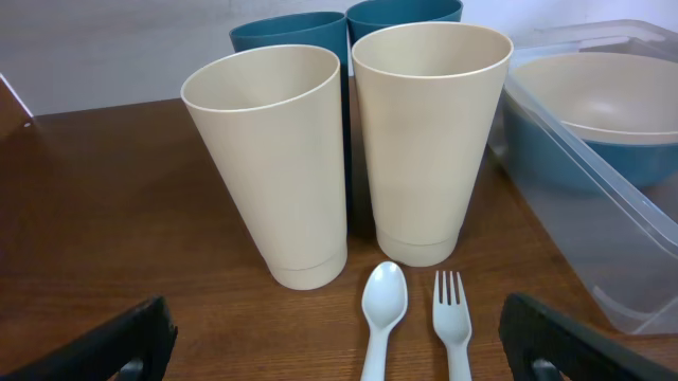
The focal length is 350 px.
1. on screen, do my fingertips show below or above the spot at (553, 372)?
Above
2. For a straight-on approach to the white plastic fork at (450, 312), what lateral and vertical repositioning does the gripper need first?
Right by 7.9 cm; down by 11.3 cm
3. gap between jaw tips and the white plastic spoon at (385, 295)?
17.1 cm
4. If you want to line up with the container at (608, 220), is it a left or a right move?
Right
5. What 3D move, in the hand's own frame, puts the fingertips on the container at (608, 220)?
Right by 16.4 cm; down by 3.5 cm; forward by 10.8 cm
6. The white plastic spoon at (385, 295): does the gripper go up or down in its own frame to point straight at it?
Down
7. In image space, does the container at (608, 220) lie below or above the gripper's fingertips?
Above
